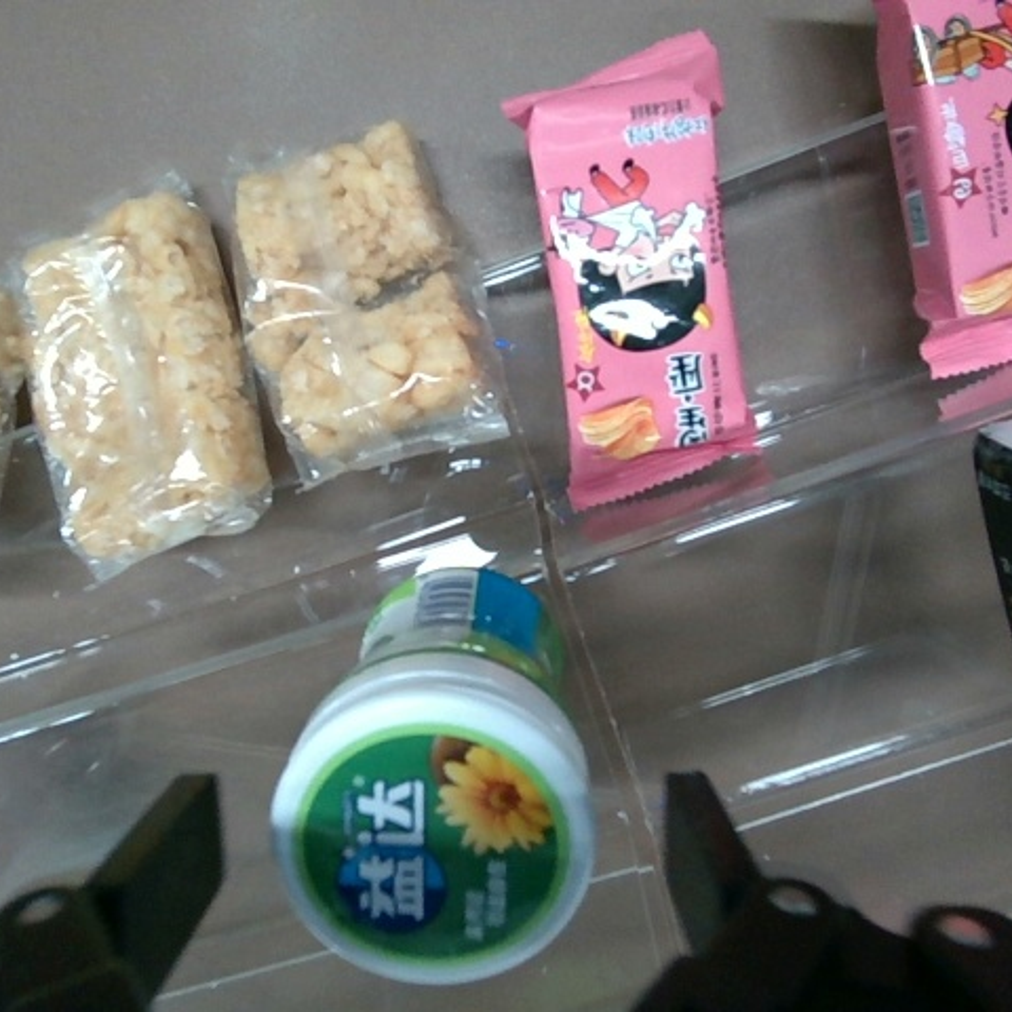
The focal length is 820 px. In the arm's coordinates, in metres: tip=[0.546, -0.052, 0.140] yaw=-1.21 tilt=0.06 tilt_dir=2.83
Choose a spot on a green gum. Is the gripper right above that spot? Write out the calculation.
Green gum: at (433, 812)
Spot straight below the gripper: (449, 786)
Error right in the picture ≈ 0.000 m
Error up in the picture ≈ 0.009 m, ignoring height (the point only appears below the landing spot because of the viewpoint)
Picture right, in the arm's axes = (cos(yaw), sin(yaw)) = (cos(-1.21), sin(-1.21)) = (0.353, -0.936)
Picture up, in the arm's axes = (-sin(yaw), cos(yaw)) = (0.936, 0.353)
Move = error right × picture right + error up × picture up = 0.000 × (0.353, -0.936) + 0.009 × (0.936, 0.353) = (0.008, 0.003) m
Goal = tip + move = (0.546, -0.052) + (0.008, 0.003) = (0.554, -0.049) m
Length of the move = √(0.008² + 0.003²) = 0.009 m
Lined up (within 0.02 m)? 0.009 < 0.02, so yes
